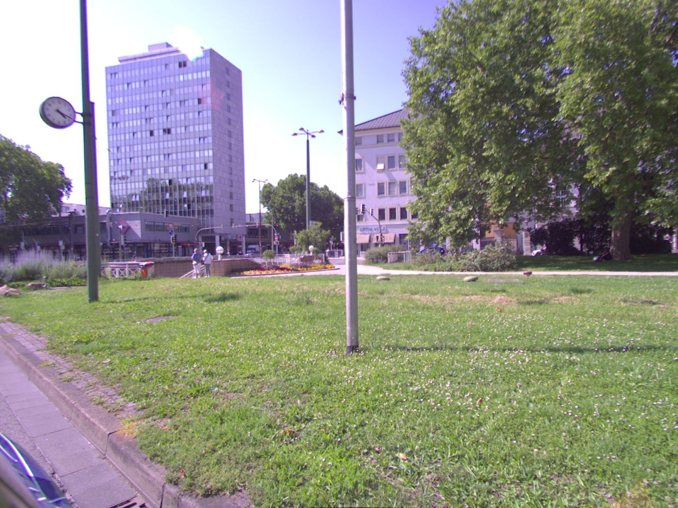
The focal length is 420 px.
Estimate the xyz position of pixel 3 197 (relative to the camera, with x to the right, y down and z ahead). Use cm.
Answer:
(-5764, -940, 7564)

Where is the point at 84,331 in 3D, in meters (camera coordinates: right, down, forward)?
(-4.29, 1.27, 7.37)

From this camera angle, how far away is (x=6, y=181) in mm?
77665

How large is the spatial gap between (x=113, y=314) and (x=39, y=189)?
7766cm

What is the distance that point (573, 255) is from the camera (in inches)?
1272

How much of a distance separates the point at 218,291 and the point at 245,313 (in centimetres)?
377

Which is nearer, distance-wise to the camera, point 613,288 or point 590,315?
point 590,315

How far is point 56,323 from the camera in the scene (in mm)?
8396

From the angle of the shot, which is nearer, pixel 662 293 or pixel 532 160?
pixel 662 293

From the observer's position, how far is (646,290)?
31.7 feet

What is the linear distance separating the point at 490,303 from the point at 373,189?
55.3 metres

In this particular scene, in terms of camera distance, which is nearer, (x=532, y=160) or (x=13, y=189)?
(x=532, y=160)

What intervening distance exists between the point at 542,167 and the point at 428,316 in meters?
22.4

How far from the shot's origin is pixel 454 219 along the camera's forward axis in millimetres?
25615

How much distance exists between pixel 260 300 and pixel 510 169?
20.1 m

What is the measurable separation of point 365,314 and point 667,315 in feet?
15.1

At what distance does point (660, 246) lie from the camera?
32436 millimetres

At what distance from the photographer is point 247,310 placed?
8.08m

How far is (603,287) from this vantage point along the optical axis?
1127 cm

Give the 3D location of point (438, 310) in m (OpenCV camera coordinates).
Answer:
(1.75, 0.96, 7.30)

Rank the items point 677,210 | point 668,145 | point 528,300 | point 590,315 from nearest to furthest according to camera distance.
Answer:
point 590,315
point 528,300
point 677,210
point 668,145

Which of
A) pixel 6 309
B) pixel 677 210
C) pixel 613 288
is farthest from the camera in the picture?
pixel 677 210

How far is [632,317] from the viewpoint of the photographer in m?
6.15
